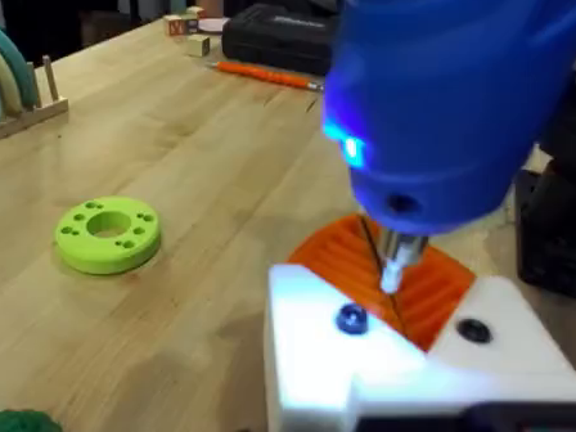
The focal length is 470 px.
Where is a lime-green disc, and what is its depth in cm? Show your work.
Position in the image: (109, 237)
Opposite edges: (54, 235), (160, 235)
Size in pixels = 160 − 54 = 106 px
True size ≈ 8.7 cm
Distance = focal length × true size ÷ size in pixels = 470 × 8.7 ÷ 106 = 38.6 cm
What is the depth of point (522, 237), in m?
0.446
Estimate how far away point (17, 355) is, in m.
0.322
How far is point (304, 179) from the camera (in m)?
0.527
